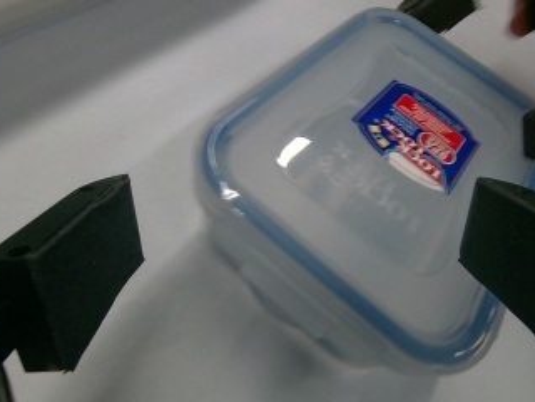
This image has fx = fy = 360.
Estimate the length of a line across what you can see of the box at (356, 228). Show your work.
True size ≈ 12.7 cm
Edge pixels: (290, 324), (472, 60)
Size in the image = √((472 - 290)² + (324 - 60)²) = 321 px
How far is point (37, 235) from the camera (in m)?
0.064
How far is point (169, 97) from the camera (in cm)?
16.8
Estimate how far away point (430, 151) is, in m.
0.116
